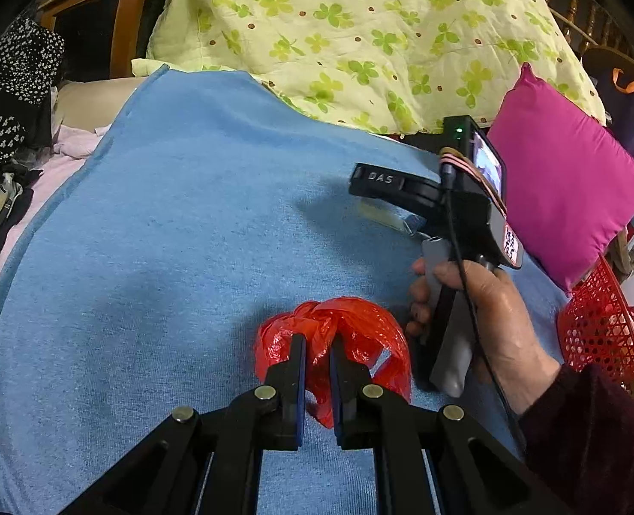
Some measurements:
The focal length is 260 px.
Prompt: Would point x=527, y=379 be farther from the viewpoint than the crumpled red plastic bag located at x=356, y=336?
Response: Yes.

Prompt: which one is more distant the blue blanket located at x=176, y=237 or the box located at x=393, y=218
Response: box

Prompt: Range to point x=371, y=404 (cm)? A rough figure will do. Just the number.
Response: 7

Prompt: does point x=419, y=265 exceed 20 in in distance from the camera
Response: No.

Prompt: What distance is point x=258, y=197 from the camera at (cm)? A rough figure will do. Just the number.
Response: 28

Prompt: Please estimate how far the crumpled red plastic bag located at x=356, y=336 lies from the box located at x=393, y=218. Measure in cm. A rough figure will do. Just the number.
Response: 24

